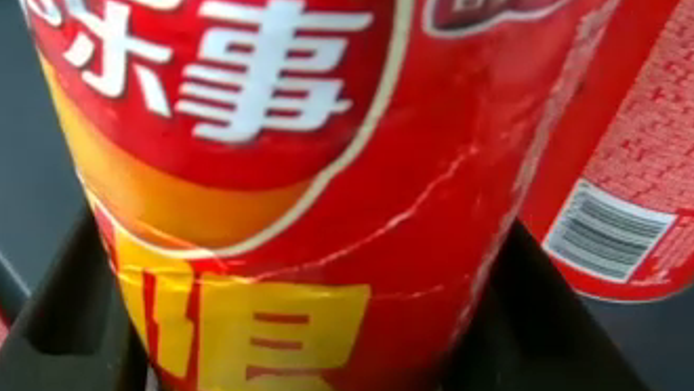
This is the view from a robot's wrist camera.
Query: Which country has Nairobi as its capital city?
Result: Nairobi is the capital of Kenya.
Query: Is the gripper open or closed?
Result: The gripper is open, with its dark fingers spread apart.
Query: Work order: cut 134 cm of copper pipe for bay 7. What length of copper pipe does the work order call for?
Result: 134 cm
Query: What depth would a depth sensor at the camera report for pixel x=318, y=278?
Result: 2.6 inches
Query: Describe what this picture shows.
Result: A close-up of a shiny red package with white and yellow Chinese characters, with another red container with a barcode beside it on a dark surface.
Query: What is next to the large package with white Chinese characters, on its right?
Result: a red container with a barcode
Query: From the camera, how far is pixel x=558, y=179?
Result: 8.2 inches
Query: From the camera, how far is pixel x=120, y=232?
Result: 2.6 inches
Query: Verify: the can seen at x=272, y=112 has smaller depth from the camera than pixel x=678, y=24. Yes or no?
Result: Yes
